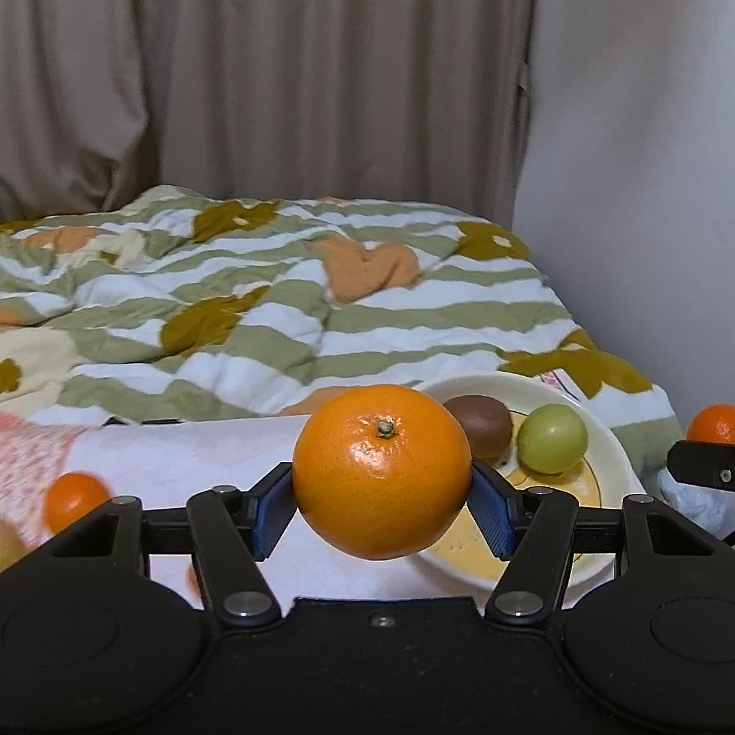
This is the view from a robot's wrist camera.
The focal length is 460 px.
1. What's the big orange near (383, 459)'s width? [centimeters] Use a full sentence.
The true width of the big orange near (383, 459) is 5.1 centimeters.
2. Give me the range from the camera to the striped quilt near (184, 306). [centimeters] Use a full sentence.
In this image, the depth of the striped quilt near (184, 306) is roughly 77.4 centimeters.
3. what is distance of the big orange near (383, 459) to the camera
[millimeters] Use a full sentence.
Along the camera's viewing axis, the big orange near (383, 459) is 119 millimeters out.
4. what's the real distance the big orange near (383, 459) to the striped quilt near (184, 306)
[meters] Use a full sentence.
The segment joining the big orange near (383, 459) and the striped quilt near (184, 306) has a length of 0.758 meters.
